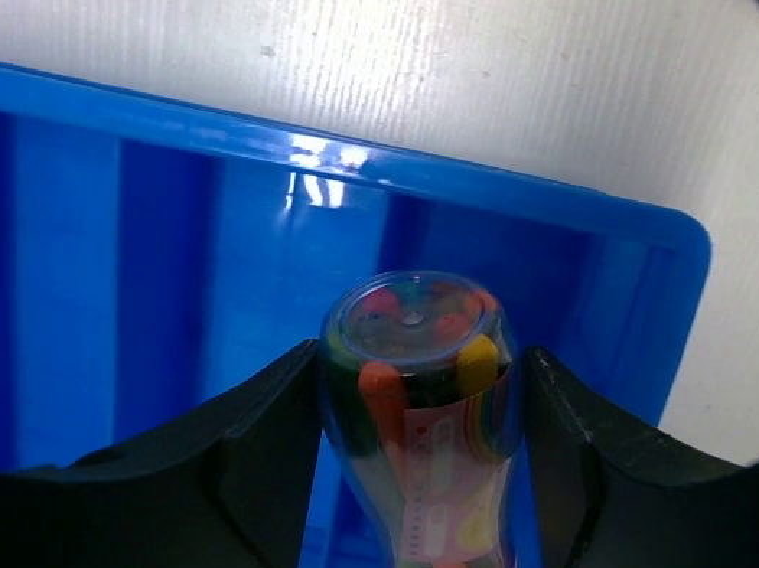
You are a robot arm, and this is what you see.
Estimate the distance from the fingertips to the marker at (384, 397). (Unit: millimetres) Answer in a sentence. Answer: The distance from the fingertips to the marker at (384, 397) is 34 mm.
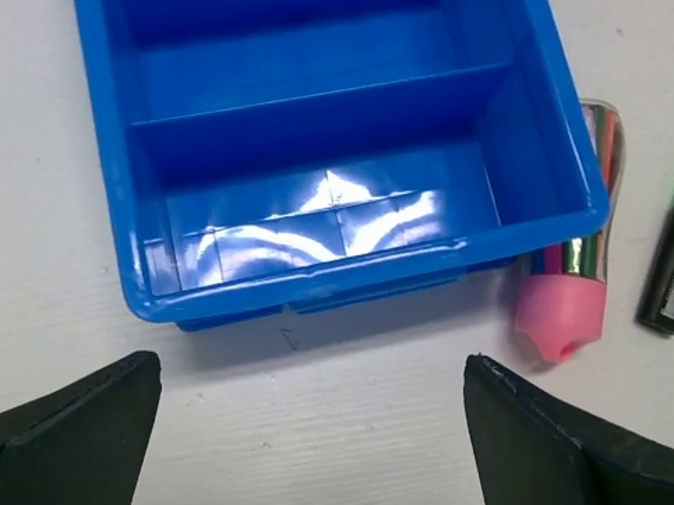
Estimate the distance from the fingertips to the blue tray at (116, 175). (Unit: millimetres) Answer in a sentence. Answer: The distance from the fingertips to the blue tray at (116, 175) is 126 mm.
